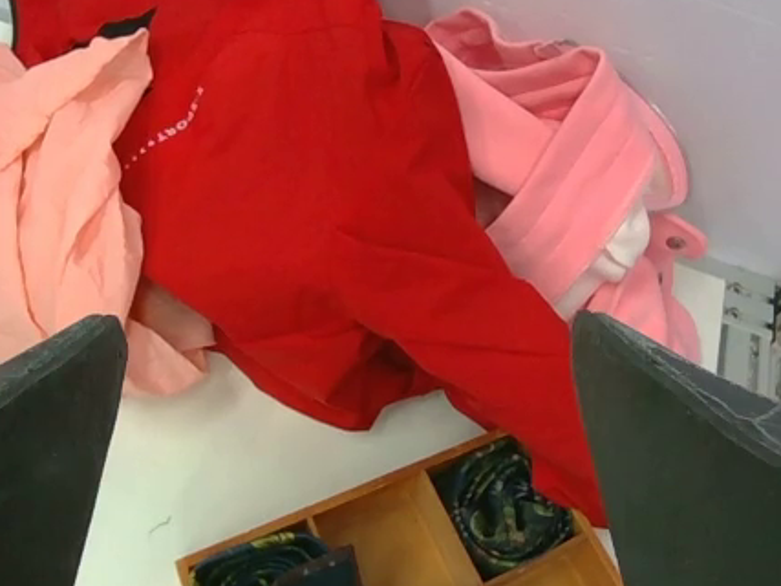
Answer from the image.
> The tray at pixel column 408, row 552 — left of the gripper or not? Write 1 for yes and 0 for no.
0
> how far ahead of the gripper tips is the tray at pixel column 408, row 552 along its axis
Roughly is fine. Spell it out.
Nine centimetres.
